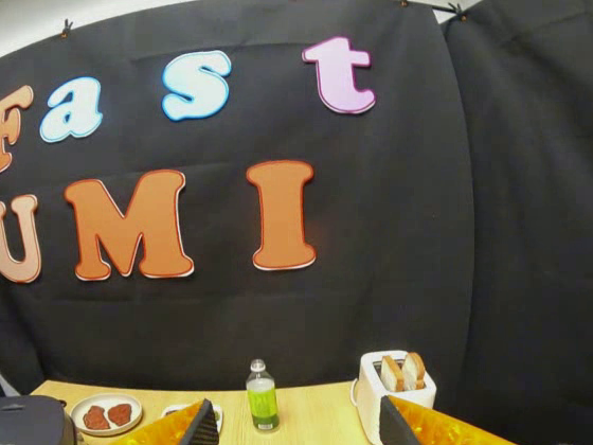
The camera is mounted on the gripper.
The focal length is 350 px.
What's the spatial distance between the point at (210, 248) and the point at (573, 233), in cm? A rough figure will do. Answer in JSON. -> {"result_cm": 84}
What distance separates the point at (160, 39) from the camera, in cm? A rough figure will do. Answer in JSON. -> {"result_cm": 76}
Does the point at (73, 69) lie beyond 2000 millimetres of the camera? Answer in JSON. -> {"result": false}
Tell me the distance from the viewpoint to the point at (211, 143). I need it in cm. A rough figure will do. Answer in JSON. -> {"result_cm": 78}
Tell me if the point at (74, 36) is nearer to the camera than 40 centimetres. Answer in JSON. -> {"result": false}
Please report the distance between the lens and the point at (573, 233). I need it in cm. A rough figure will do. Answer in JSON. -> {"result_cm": 55}
